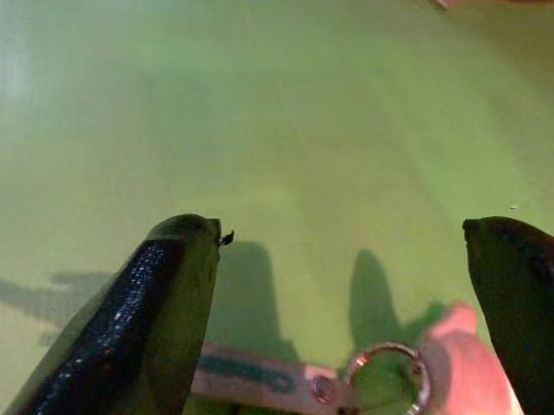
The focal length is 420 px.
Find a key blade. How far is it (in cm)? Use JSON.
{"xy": [232, 375], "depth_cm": 12.8}
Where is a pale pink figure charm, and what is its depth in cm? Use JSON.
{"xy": [474, 404], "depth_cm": 13.3}
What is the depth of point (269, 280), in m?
0.155
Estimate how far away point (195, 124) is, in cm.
19.5
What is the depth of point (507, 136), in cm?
24.9
